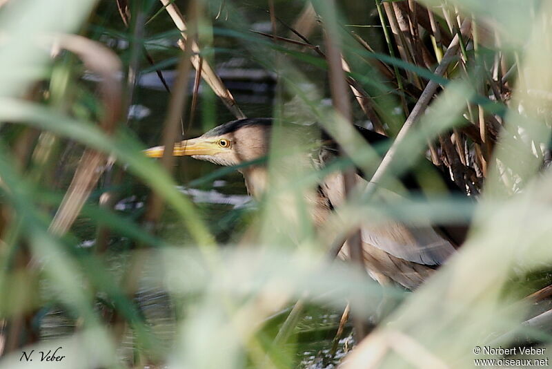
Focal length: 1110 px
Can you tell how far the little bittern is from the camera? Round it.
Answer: 0.89 metres
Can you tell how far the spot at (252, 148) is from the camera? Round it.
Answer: 0.89 metres
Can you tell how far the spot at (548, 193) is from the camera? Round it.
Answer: 0.54 metres
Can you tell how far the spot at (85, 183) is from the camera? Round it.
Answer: 0.58 metres
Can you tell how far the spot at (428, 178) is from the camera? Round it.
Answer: 0.79 metres
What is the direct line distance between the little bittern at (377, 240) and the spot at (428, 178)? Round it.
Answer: 0.11 metres
